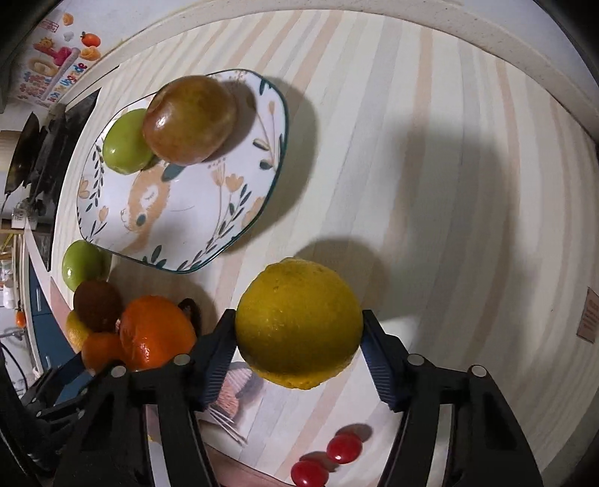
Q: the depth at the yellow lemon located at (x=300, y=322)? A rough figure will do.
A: Maybe 85 mm.
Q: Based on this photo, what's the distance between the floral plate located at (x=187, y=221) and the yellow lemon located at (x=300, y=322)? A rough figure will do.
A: Somewhere around 118 mm.
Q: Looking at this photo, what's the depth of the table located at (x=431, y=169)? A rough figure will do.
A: 124 mm from the camera.
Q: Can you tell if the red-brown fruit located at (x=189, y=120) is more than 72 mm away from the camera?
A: Yes
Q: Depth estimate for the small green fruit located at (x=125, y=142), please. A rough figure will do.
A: I'd estimate 128 mm.
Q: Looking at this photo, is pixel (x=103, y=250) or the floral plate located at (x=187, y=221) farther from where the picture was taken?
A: Farther: pixel (x=103, y=250)
